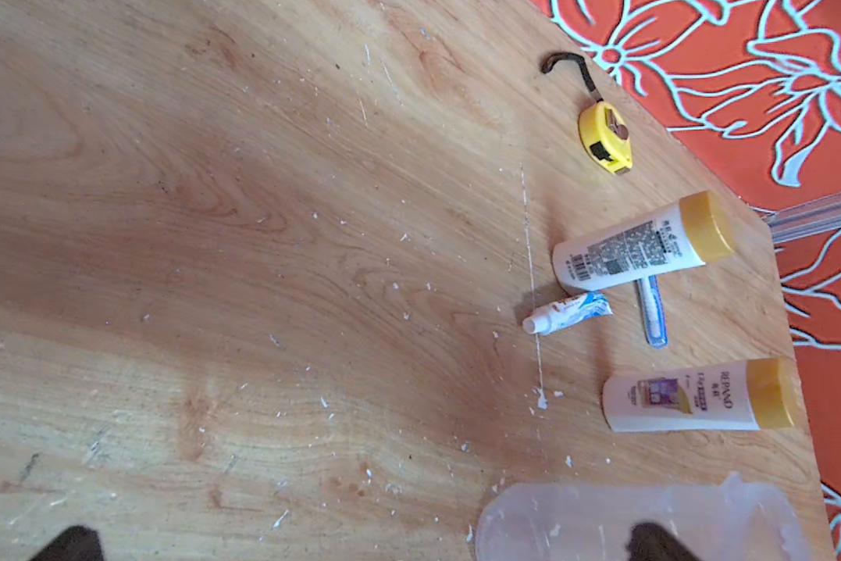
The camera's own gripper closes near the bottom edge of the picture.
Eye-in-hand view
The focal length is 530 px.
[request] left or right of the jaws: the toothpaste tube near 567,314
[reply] right
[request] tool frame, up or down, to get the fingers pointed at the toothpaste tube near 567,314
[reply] down
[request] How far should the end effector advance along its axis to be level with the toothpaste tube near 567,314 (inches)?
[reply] ~10.3 inches
